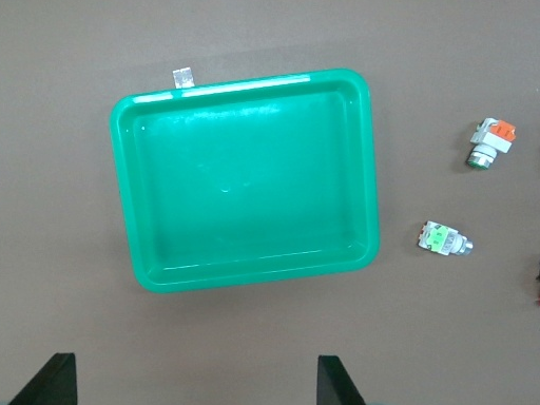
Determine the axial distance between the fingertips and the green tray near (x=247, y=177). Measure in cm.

40.2

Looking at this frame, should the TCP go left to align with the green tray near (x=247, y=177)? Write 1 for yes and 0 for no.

0

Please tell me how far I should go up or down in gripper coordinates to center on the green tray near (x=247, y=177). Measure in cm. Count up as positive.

7.0

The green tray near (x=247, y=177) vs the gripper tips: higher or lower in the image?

higher

